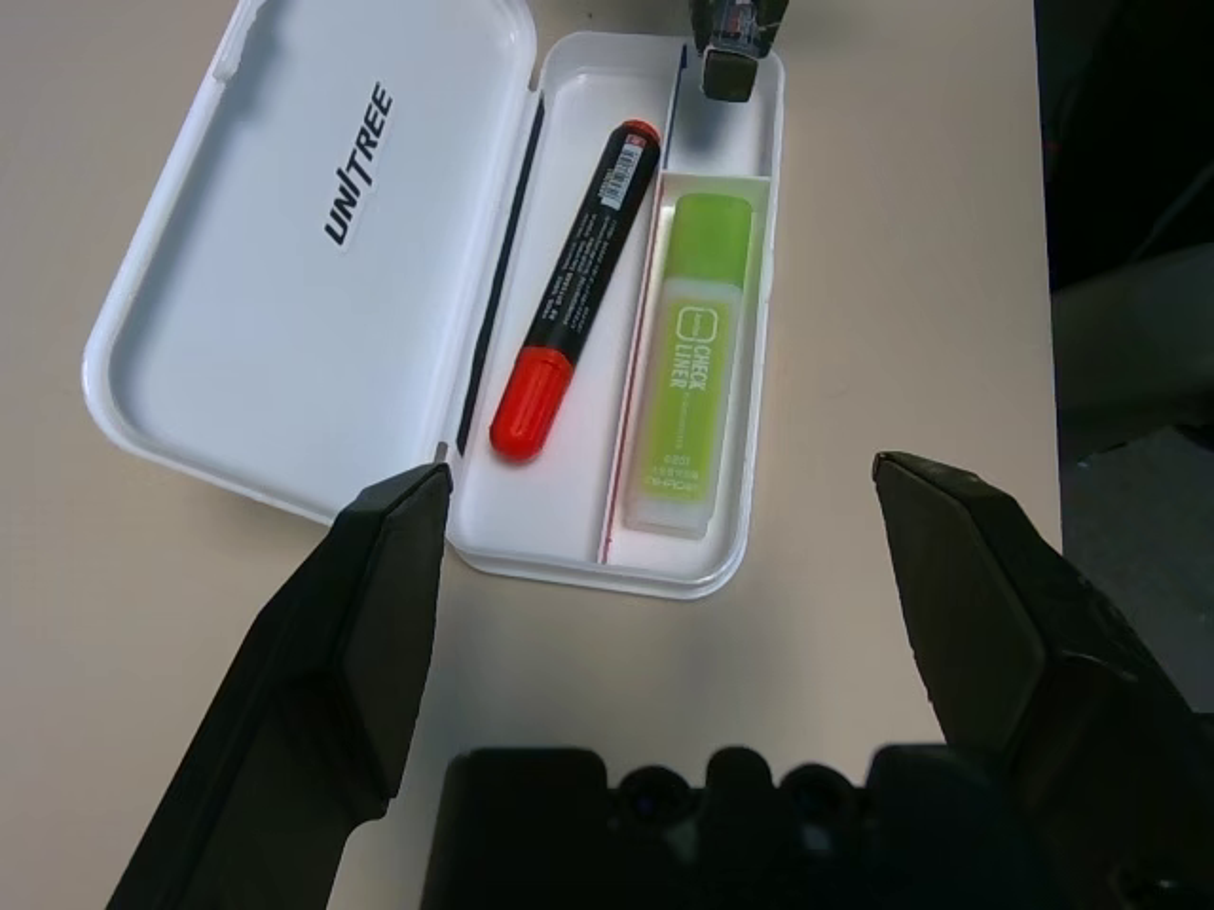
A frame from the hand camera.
Quick check: the marker at 554,342 wider than 4.1 centimeters? Answer yes or no. No
Depth reading at the marker at 554,342? 22.1 centimeters
